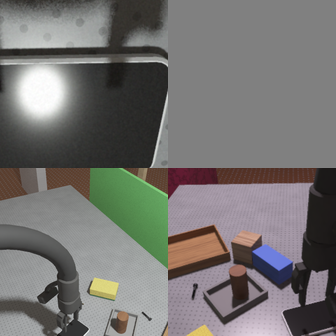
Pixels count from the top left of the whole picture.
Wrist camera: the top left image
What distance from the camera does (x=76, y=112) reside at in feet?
0.484

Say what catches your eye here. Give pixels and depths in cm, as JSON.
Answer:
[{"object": "phone", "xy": [20, 114], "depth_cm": 14.3}]

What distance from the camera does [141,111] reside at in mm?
153

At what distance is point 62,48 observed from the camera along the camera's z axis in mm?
141

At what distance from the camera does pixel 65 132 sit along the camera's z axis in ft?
0.498

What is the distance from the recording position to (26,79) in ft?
0.446

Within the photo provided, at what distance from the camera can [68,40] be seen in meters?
0.140
